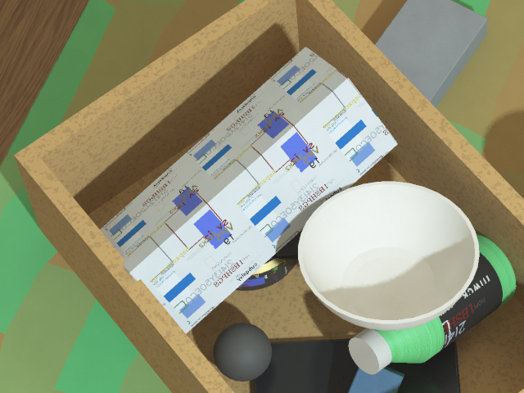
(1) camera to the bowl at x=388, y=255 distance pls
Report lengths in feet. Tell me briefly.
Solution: Somewhere near 4.5 feet.
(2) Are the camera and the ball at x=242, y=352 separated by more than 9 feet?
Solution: No.
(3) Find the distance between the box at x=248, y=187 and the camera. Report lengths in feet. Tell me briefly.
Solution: The box at x=248, y=187 sits about 4.4 feet away.
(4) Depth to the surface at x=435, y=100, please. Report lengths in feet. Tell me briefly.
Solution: I'd say 4.9 feet.
